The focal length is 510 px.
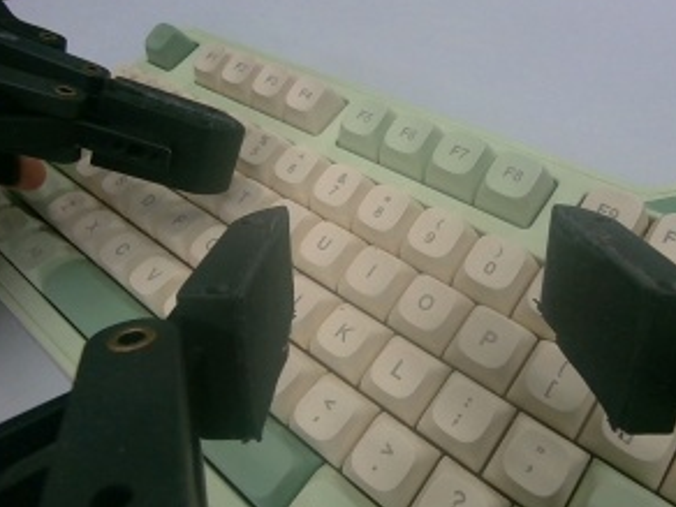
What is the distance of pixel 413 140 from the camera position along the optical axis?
160mm

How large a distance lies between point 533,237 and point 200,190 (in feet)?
0.339

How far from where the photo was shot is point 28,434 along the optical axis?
0.072m

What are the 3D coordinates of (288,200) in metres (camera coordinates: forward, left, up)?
(0.167, 0.016, 0.018)

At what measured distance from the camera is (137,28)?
0.331 metres

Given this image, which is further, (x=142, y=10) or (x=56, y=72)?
(x=142, y=10)

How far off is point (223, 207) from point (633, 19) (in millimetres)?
208

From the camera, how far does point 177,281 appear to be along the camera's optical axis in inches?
6.39

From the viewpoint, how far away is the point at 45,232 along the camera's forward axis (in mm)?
194

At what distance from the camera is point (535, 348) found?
0.120 m

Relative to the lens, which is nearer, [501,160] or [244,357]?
[244,357]

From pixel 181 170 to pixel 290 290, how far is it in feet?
0.249

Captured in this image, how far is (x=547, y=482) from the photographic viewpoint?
10.4 cm

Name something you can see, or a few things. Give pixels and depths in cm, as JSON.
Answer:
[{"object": "letter keys", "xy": [420, 313], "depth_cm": 13.3}]

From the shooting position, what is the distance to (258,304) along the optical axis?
0.082 metres

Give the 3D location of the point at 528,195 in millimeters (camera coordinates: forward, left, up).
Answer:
(138, -54, 16)

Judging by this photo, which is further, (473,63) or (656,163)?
(473,63)
